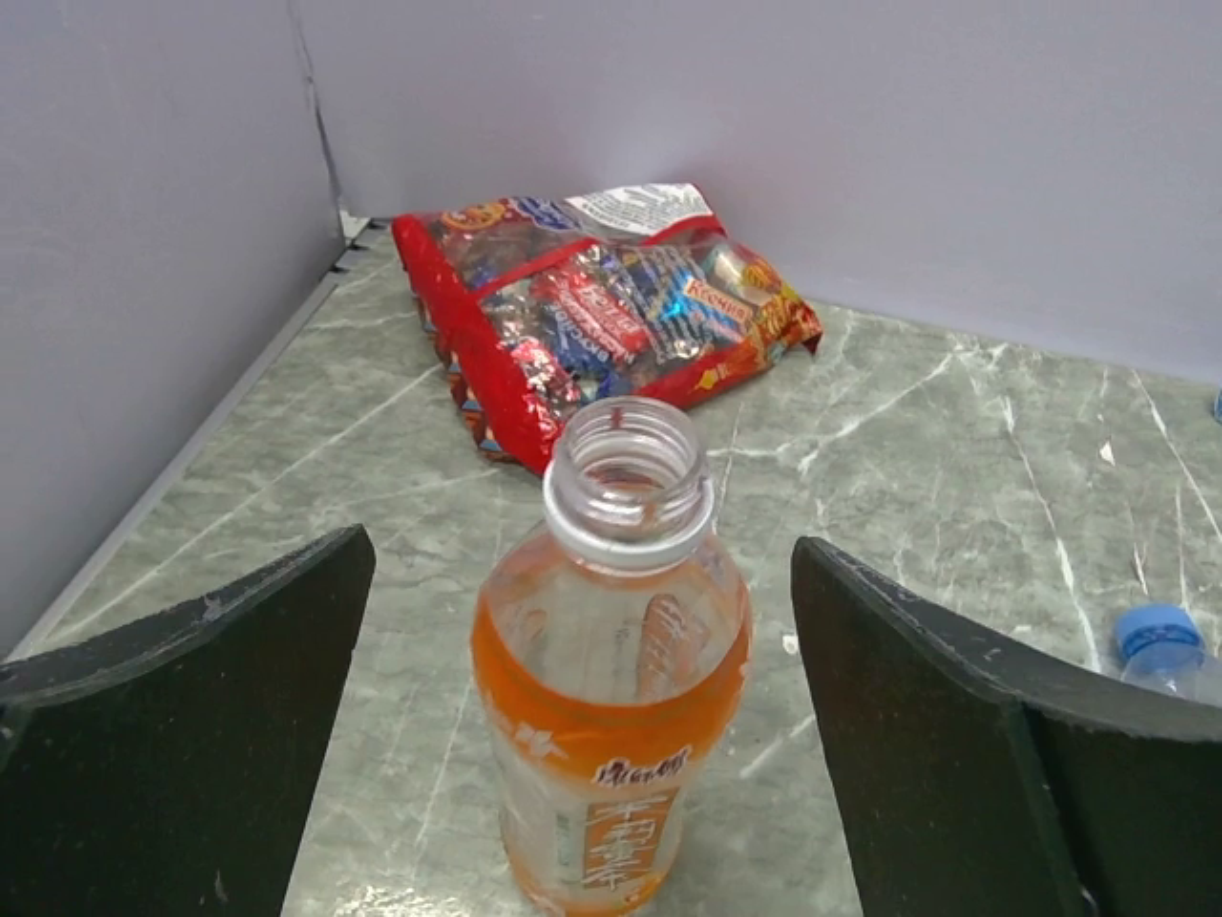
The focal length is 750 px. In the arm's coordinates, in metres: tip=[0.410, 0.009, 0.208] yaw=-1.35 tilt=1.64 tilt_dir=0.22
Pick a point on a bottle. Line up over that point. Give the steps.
Bottle: at (613, 621)
Where the gripper would land: (578, 552)
Gap right in the picture: about 0.007 m
Gap up in the picture: about -0.015 m
Picture right, in the arm's axes = (cos(yaw), sin(yaw)) = (cos(-1.35), sin(-1.35)) = (0.219, -0.976)
Picture up, in the arm's axes = (-sin(yaw), cos(yaw)) = (0.976, 0.219)
Move = gap right * picture right + gap up * picture up = 0.007 * (0.219, -0.976) + (-0.015) * (0.976, 0.219) = (-0.013, -0.010) m
New position = tip + move = (0.410, 0.009) + (-0.013, -0.010) = (0.397, -0.001) m
Length of the move = sqrt((-0.013)^2 + (-0.010)^2) = 0.016 m
Lined up before the move (within 0.02 m)? 0.016 < 0.02, so yes
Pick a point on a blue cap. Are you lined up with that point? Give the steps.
Blue cap: at (1148, 625)
Where the gripper would land: (578, 552)
Gap right in the picture: about 0.263 m
Gap up in the picture: about 0.091 m (measured parallel to the ground, though from here the point appears below the landing spot)
Picture right, in the arm's axes = (cos(yaw), sin(yaw)) = (cos(-1.35), sin(-1.35)) = (0.219, -0.976)
Picture up, in the arm's axes = (-sin(yaw), cos(yaw)) = (0.976, 0.219)
Move = gap right * picture right + gap up * picture up = 0.263 * (0.219, -0.976) + 0.091 * (0.976, 0.219) = (0.146, -0.237) m
New position = tip + move = (0.410, 0.009) + (0.146, -0.237) = (0.556, -0.228) m
Length of the move = sqrt(0.146^2 + (-0.237)^2) = 0.278 m
Lined up (within 0.02 m)? 0.278 >= 0.02, so no
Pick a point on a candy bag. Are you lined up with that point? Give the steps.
Candy bag: at (558, 304)
Where the gripper would land: (578, 552)
Gap right in the picture: about -0.015 m
Gap up in the picture: about 0.259 m
Picture right, in the arm's axes = (cos(yaw), sin(yaw)) = (cos(-1.35), sin(-1.35)) = (0.219, -0.976)
Picture up, in the arm's axes = (-sin(yaw), cos(yaw)) = (0.976, 0.219)
Move = gap right * picture right + gap up * picture up = -0.015 * (0.219, -0.976) + 0.259 * (0.976, 0.219) = (0.249, 0.071) m
New position = tip + move = (0.410, 0.009) + (0.249, 0.071) = (0.659, 0.080) m
Length of the move = sqrt(0.249^2 + 0.071^2) = 0.259 m
Lined up (within 0.02 m)? 0.259 >= 0.02, so no
